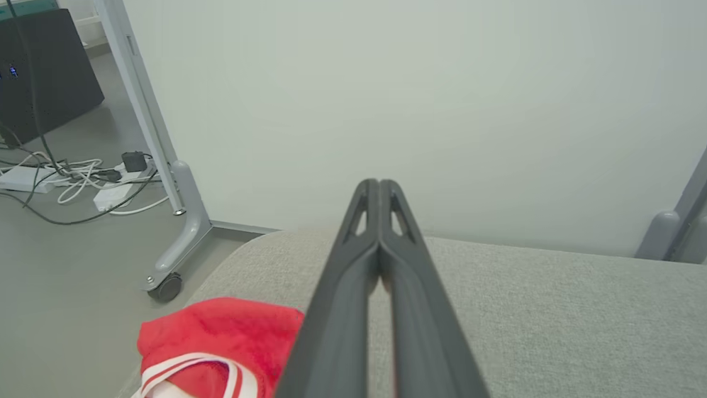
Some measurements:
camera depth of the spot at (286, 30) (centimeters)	55.0
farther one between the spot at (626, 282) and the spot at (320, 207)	spot at (320, 207)
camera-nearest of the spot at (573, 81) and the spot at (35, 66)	spot at (573, 81)
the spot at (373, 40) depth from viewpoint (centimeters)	51.7
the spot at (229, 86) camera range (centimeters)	64.6
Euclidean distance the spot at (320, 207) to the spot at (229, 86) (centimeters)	30.3
